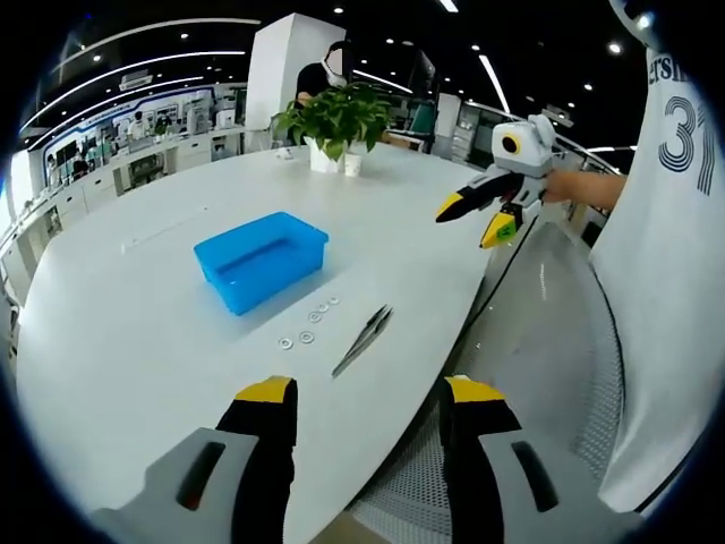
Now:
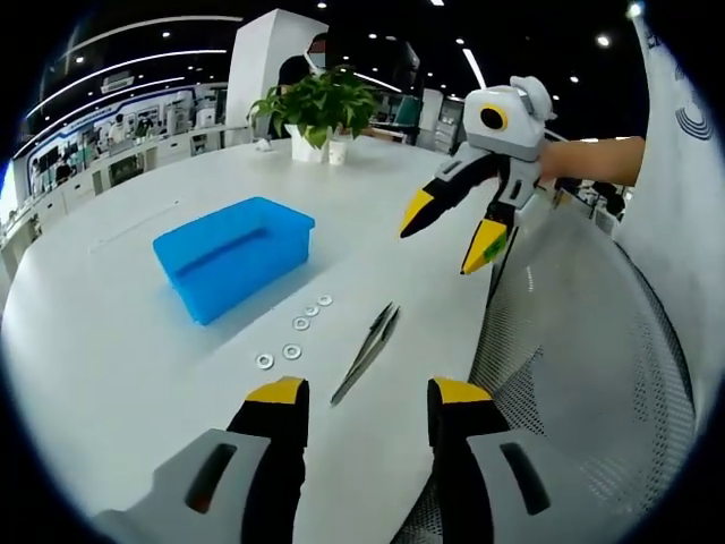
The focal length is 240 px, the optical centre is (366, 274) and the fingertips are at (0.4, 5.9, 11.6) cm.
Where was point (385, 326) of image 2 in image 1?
[378, 323]
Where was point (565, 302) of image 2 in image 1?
[537, 307]
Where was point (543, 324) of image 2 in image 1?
[516, 325]
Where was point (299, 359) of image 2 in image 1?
[311, 344]
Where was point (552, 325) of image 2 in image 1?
[523, 326]
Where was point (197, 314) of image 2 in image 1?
[233, 306]
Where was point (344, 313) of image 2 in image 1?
[348, 310]
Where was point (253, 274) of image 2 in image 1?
[278, 278]
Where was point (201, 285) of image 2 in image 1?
[239, 285]
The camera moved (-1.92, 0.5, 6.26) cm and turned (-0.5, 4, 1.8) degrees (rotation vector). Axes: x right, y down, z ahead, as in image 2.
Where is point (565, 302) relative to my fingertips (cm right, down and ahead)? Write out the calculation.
In image 1: (537, 307)
Lens distortion: too large to triangulate
Depth by eye: about 18.8 cm
Right of the camera: about 21.1 cm
Down from the camera: about 2.9 cm
From the fingertips = (right, down, depth) - fingertips = (21.1, 2.9, 18.8) - (0.4, 5.9, 11.6) = (20.7, -3.0, 7.2) cm
Between the fingers? no
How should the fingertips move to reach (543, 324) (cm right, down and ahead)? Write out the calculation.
In image 1: (516, 325)
Lens distortion: too large to triangulate
Depth by eye: about 20.0 cm
Right of the camera: about 18.7 cm
Down from the camera: about 5.3 cm
From the fingertips = (right, down, depth) - fingertips = (18.7, 5.3, 20.0) - (0.4, 5.9, 11.6) = (18.3, -0.6, 8.4) cm
Between the fingers? no
